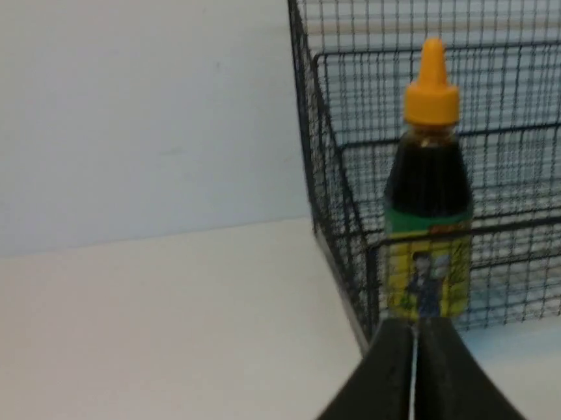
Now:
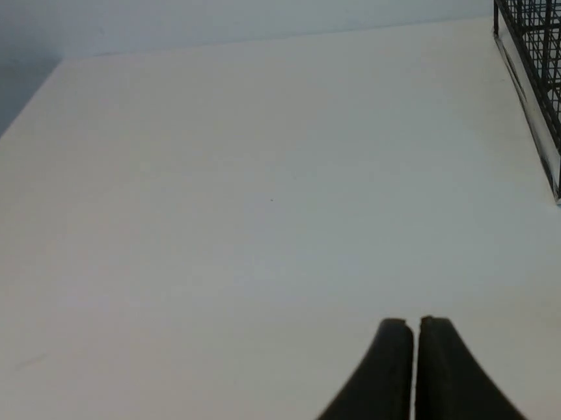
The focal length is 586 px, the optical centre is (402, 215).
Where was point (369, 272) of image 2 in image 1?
out of view
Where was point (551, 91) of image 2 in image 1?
[355, 296]
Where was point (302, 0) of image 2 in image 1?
[122, 207]
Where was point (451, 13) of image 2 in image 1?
[272, 216]
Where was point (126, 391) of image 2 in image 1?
out of view
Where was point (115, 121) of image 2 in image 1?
out of view
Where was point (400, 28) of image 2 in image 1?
[223, 230]
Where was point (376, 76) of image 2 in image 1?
[196, 279]
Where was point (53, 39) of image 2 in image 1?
out of view
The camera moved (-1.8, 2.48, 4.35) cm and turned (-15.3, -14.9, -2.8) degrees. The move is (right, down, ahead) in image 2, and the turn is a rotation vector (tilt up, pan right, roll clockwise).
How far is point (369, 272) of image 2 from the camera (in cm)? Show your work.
Same point in image 1: out of view, so can't triangulate
Estimated depth ~ 32.1 cm
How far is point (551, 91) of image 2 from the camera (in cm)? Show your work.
Same point in image 1: (355, 296)
Lens distortion: small
With the camera's turn undone = (355, 296) rotated by (15.3, 14.9, 2.8) degrees = (509, 139)
Parallax in y = 139 - 91 = 48 px
Pixels from centre = 139 - 215 = -76 px
Depth = (focal length * move down - pixels from centre * move ahead) / parallax = (586 * 2.48 - (-76) * 4.35) / 48 = (1453.28 - (-330.6)) / 48 = 1783.88 / 48 = 37.2 cm
